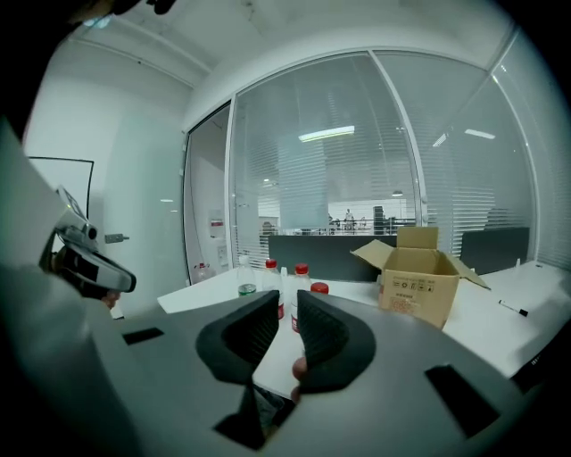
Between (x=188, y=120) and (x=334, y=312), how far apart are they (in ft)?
7.801

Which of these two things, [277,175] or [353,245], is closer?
[353,245]

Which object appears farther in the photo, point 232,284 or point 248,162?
point 248,162

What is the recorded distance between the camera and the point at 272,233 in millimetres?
910

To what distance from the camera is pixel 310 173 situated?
78.1cm

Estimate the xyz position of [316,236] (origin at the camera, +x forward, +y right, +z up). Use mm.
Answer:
(715, 158, -71)

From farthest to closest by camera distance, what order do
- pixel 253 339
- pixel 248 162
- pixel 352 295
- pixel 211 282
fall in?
pixel 248 162 > pixel 211 282 > pixel 352 295 > pixel 253 339

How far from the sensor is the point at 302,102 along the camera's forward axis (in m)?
0.751

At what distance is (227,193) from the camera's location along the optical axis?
1015 millimetres

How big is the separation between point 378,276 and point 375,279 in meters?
0.030

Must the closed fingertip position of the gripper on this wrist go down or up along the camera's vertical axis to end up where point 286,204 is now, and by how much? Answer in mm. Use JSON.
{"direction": "up", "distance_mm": 175}

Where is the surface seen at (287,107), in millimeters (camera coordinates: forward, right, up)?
(797, 5, 843)

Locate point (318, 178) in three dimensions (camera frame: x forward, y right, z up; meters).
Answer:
(0.761, 0.189, 0.265)

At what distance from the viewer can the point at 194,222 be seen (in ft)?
5.926

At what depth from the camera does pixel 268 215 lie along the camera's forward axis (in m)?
0.918

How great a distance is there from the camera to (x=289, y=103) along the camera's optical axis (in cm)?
78.8

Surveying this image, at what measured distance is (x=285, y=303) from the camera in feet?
1.690

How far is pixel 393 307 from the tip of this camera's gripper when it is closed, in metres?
0.359

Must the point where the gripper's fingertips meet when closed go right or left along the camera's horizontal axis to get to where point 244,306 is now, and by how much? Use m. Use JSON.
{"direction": "left", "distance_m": 0.018}

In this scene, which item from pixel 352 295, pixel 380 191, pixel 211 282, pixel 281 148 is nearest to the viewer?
pixel 352 295

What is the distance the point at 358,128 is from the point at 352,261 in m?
0.756

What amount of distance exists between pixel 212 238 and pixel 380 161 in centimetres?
230.7

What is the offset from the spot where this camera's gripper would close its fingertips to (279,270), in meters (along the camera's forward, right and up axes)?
(0.708, -0.039, -0.242)

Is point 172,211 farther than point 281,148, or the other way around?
point 172,211

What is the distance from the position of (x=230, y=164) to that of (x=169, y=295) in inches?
39.44

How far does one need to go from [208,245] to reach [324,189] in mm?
2019

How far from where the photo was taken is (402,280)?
0.249 meters
